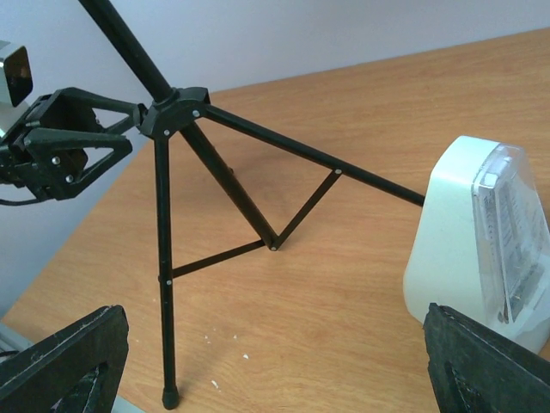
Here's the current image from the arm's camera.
Suppose you list the objects from nearest to farthest relative to the camera. Is the metronome at (464, 232) listed later than the tripod legs at (163, 284)? Format: JSON Answer: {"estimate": "no"}
A curtain drawn sideways across the camera's view hides the tripod legs at (163, 284) sooner than the metronome at (464, 232). Was it drawn from the left or right? Format: JSON Answer: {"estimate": "left"}
Reading the scene left to right like a line of text, which comes first, the metronome at (464, 232) or the tripod legs at (163, 284)? Format: JSON Answer: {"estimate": "the tripod legs"}
Using a depth slice that isolates whichever of the metronome at (464, 232) and the tripod legs at (163, 284) is nearer, would the slice exclude the tripod legs at (163, 284)? Format: JSON Answer: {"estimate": "yes"}
